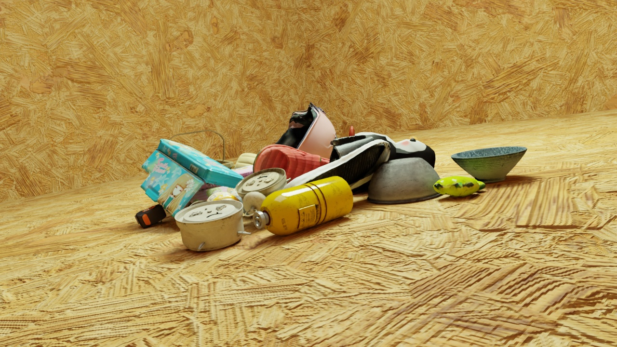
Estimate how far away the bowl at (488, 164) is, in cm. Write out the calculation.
Edges: (452, 159), (526, 150)
Actual size: about 14.6 cm
Size in the image = sqrt((526 - 452)^2 + (159 - 150)^2) = 75 px
Focal length: about 440 px
Depth = focal length * actual size / size in the image = 440 * 14.6 / 75 = 85.7 cm
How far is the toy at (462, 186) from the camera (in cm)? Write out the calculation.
Edges: (433, 186), (485, 186)
Actual size: about 9.0 cm
Size in the image = 485 - 433 = 52 px
Depth = focal length * actual size / size in the image = 440 * 9.0 / 52 = 76.2 cm
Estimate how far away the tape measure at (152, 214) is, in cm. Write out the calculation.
Edges: (137, 222), (164, 210)
Actual size: about 6.2 cm
Size in the image = sqrt((164 - 137)^2 + (222 - 210)^2) = 30 px
Depth = focal length * actual size / size in the image = 440 * 6.2 / 30 = 90.9 cm
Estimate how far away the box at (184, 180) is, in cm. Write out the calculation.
Edges: (160, 139), (236, 184)
Actual size: about 18.6 cm
Size in the image = sqrt((236 - 160)^2 + (184 - 139)^2) = 88 px
Depth = focal length * actual size / size in the image = 440 * 18.6 / 88 = 93.0 cm
